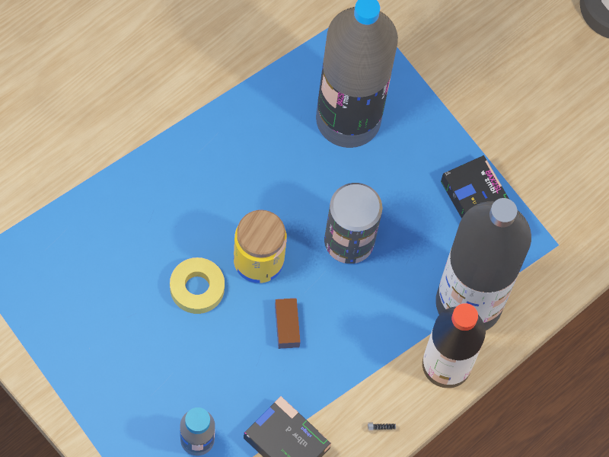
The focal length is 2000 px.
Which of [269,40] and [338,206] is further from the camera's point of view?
[269,40]

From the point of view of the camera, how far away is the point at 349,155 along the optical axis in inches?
104.91

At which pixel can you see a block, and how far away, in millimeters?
[287, 323], 2550 millimeters

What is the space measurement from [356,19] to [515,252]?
0.339 m

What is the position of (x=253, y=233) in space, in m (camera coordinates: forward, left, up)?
(2.505, 0.063, -0.006)

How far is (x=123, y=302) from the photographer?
257.1 cm

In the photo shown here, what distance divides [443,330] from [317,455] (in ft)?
0.742

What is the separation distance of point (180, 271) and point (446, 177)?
0.371m

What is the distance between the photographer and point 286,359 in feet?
8.379

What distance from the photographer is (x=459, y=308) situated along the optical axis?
2.391 metres

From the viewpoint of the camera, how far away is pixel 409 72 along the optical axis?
271.6 cm

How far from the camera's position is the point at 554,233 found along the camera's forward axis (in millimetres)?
2639

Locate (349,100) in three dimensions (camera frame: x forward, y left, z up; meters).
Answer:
(2.538, -0.056, 0.162)

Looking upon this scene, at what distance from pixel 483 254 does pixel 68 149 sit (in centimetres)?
61.5

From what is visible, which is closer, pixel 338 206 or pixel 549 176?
pixel 338 206

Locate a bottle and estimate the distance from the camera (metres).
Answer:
[197, 432], 2.426 metres

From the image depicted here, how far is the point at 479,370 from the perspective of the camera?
2562 mm

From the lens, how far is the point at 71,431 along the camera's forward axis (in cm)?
250.4
